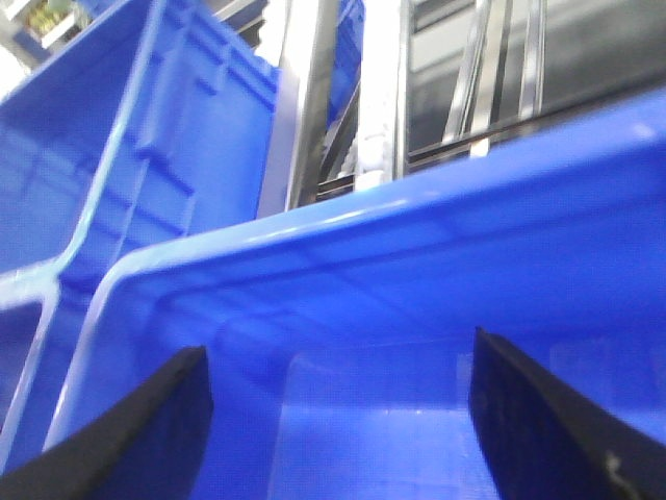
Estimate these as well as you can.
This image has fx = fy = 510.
[INFO] remaining gripper advance to the blue box located at [334, 311]: 7 in
